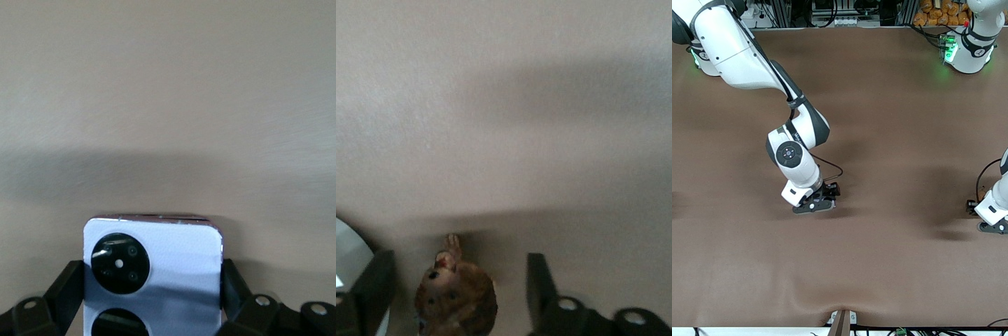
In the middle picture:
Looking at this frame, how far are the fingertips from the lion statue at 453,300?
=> 32 millimetres
